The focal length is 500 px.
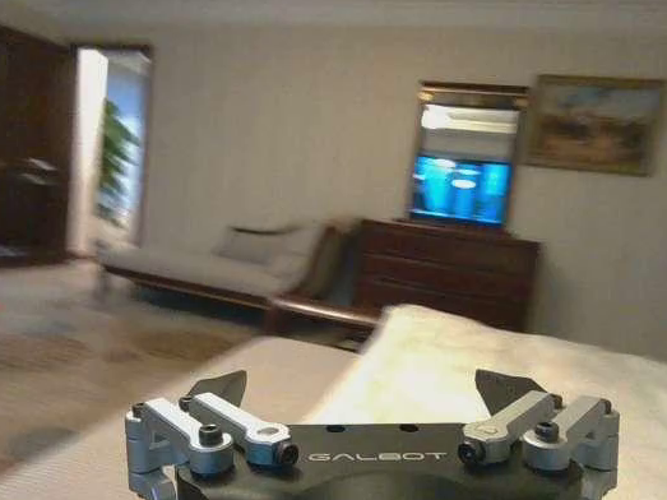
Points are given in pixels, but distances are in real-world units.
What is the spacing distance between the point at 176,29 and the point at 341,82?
4.920 ft

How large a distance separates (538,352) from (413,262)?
1823 millimetres

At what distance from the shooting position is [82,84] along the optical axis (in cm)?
452.1

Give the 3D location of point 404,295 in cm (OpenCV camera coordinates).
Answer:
(46.1, 29.5, 324.9)

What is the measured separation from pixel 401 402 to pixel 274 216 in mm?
3143

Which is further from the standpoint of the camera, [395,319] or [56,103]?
[56,103]

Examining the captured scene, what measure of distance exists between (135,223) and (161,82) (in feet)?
3.977

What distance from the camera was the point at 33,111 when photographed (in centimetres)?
422.5

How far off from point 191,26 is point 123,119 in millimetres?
1053

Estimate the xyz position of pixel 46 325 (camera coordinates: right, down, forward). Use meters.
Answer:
(-1.721, 0.456, 2.986)

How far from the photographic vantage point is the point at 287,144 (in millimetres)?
3918

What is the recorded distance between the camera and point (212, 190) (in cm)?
413.7

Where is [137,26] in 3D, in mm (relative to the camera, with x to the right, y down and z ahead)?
(-1651, -1881, 4262)

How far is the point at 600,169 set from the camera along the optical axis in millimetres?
3293

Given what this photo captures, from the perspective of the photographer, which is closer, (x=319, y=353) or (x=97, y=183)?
(x=319, y=353)

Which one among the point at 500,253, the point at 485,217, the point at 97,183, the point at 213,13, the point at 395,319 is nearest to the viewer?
the point at 395,319

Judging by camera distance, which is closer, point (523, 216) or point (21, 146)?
point (523, 216)

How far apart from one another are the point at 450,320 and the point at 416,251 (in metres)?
1.591

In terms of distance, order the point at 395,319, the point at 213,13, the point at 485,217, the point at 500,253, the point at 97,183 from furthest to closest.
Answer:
the point at 97,183
the point at 213,13
the point at 485,217
the point at 500,253
the point at 395,319

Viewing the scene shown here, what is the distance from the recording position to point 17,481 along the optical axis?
0.828 meters

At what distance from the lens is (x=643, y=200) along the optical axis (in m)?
3.229

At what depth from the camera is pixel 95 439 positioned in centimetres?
100.1

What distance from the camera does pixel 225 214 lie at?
411.4 cm
